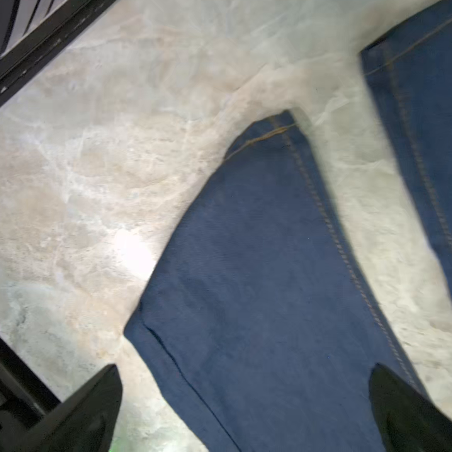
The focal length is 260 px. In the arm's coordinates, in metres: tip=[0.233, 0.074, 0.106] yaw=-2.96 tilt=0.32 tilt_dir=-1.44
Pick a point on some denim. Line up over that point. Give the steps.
Denim: at (259, 333)
Where the gripper would land: (239, 280)
Offset right in the picture ≈ 0.016 m
Offset up in the picture ≈ -0.042 m
Picture right, in the arm's axes = (cos(yaw), sin(yaw)) = (cos(-2.96), sin(-2.96)) = (-0.984, -0.181)
Picture up, in the arm's axes = (-sin(yaw), cos(yaw)) = (0.181, -0.984)
Move = offset right × picture right + offset up × picture up = 0.016 × (-0.984, -0.181) + (-0.042) × (0.181, -0.984) = (-0.023, 0.038) m
Target = tip + move = (0.233, 0.074) + (-0.023, 0.038) = (0.210, 0.112) m
Length of the move = √((-0.023)² + 0.038²) = 0.044 m
Lined up already (within 0.02 m)? 0.044 ≥ 0.02, so no
